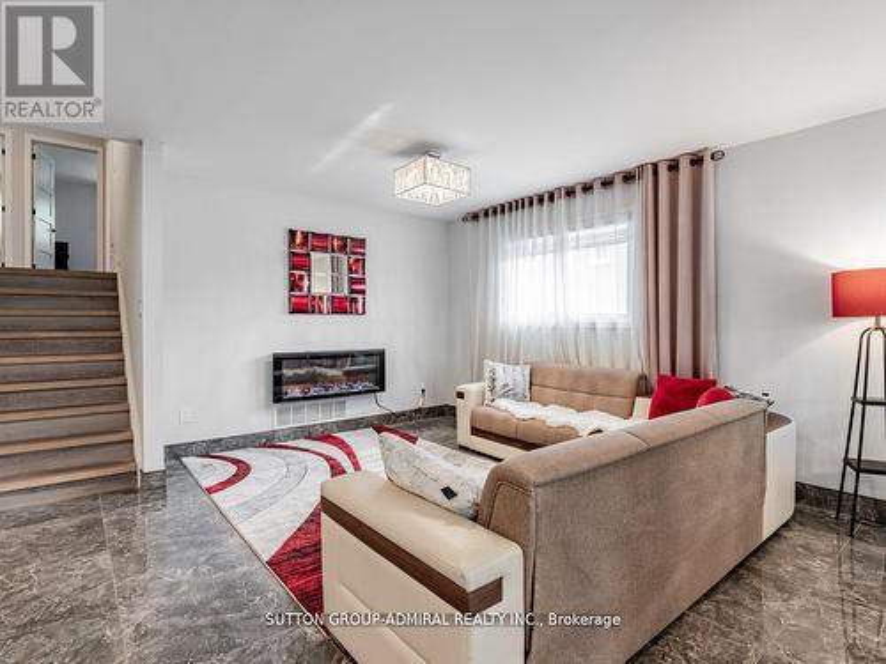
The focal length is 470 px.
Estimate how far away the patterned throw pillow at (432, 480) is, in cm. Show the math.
Endpoints: (379, 448), (482, 492)
Actual span ≈ 37.2 cm
Apparent span = √((482 - 379)² + (492 - 448)²) = 112 px
Distance = focal length × actual span / apparent span = 470 × 37.2 / 112 = 156.1 cm
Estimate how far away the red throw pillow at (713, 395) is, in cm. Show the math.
Endpoints: (696, 406), (734, 396)
Actual span ≈ 23.4 cm
Apparent span = √((734 - 696)² + (406 - 396)²) = 39 px
Distance = focal length × actual span / apparent span = 470 × 23.4 / 39 = 282.0 cm
